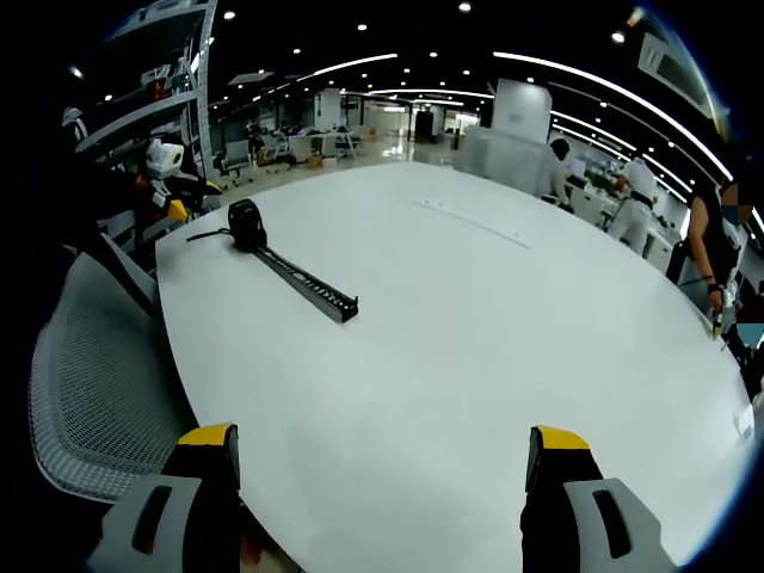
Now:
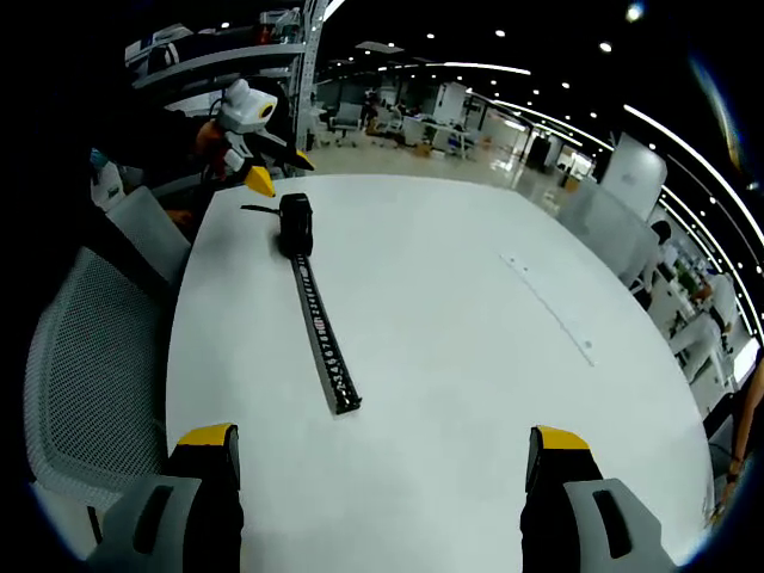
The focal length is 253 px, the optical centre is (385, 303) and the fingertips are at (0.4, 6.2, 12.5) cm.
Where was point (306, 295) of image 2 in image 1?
[279, 266]
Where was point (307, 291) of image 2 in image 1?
[279, 264]
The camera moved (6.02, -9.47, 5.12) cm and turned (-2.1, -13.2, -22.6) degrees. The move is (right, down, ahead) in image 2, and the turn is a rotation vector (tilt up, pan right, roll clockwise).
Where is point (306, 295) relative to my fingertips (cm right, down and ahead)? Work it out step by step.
Match in image 1: (279, 266)
Lens distortion: too large to triangulate
Estimated depth ≈ 30.9 cm
Right of the camera ≈ -10.0 cm
Down from the camera ≈ -1.0 cm
Offset = (right, down, depth) - fingertips = (-10.0, -1.0, 30.9) - (0.4, 6.2, 12.5) = (-10.4, -7.2, 18.4) cm
Between the fingers? no
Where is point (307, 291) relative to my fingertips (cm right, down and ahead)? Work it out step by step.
Match in image 1: (279, 264)
Lens distortion: too large to triangulate
Estimated depth ≈ 31.5 cm
Right of the camera ≈ -10.1 cm
Down from the camera ≈ -1.5 cm
Offset = (right, down, depth) - fingertips = (-10.1, -1.5, 31.5) - (0.4, 6.2, 12.5) = (-10.5, -7.7, 19.0) cm
Between the fingers? no
